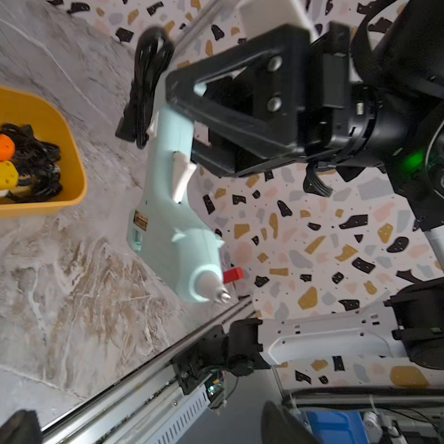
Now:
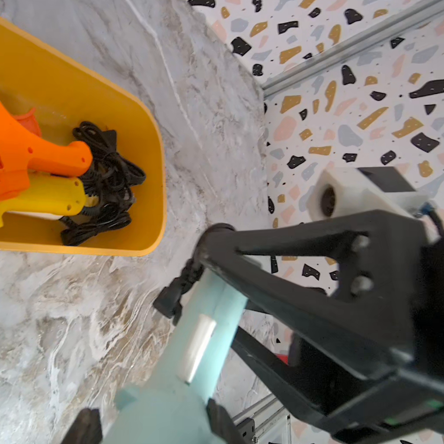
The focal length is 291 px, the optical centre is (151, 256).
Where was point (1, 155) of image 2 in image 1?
out of view
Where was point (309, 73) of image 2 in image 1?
[188, 40]
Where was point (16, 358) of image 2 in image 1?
[3, 298]
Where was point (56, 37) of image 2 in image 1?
out of view
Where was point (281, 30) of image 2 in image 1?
[151, 12]
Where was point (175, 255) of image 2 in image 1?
[112, 209]
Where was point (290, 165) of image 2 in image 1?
hidden
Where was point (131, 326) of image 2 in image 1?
[88, 267]
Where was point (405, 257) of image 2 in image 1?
moved
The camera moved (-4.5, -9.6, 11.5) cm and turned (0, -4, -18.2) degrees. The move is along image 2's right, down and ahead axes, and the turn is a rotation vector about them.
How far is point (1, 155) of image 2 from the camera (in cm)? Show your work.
In image 1: out of view, so can't triangulate
Depth ~ 20.0 cm
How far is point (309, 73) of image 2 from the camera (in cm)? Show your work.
In image 1: (188, 40)
Lens distortion: small, but non-square pixels can throw off triangulation
Depth ~ 72.6 cm
